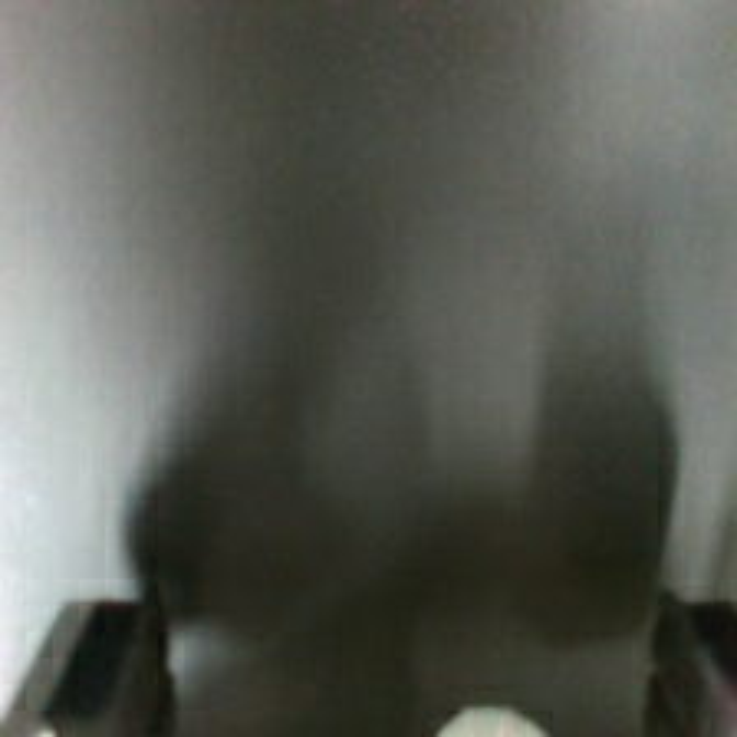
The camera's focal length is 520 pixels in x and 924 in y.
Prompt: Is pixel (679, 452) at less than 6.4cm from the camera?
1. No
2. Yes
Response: 1.

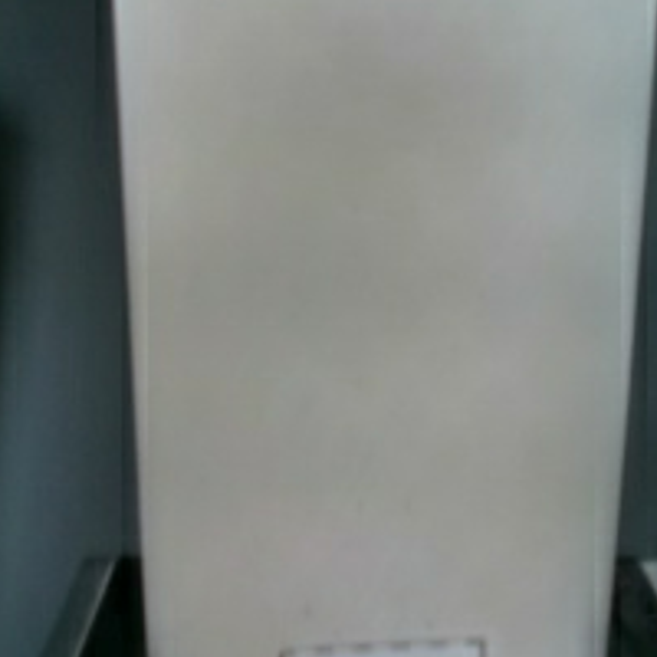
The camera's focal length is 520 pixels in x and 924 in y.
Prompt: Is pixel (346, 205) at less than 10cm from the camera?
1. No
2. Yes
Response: 2.

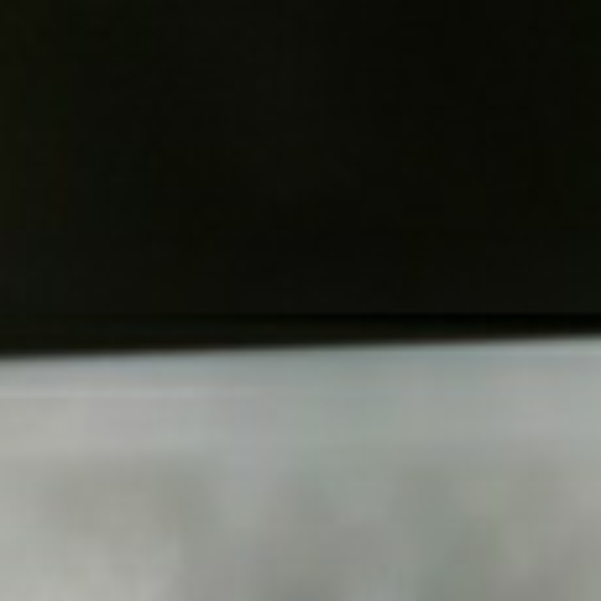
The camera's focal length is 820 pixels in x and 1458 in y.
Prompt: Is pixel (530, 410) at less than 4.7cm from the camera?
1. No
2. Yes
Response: 1.

